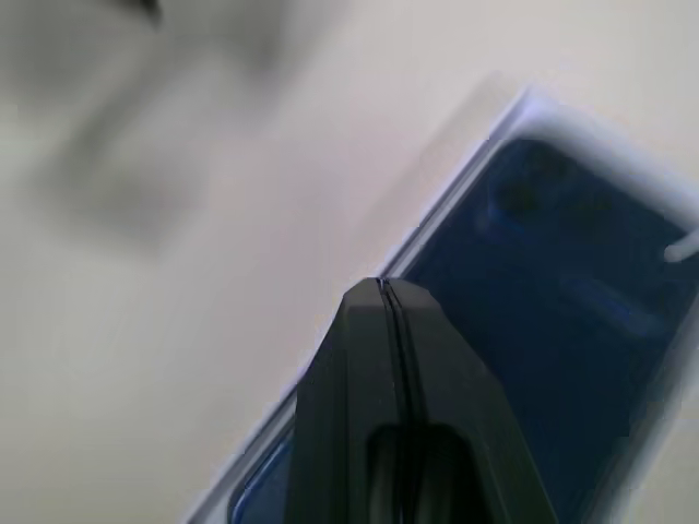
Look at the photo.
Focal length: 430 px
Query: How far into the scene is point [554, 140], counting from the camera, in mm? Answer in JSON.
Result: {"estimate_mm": 146}
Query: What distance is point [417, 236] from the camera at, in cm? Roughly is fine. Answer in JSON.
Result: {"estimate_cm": 15}
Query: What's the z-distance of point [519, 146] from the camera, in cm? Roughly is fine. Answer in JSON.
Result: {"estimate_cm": 15}
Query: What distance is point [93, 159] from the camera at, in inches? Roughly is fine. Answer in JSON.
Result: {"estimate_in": 6}
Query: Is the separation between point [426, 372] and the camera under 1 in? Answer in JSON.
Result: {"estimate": false}
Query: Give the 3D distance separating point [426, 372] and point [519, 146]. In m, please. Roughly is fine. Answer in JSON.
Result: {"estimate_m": 0.11}
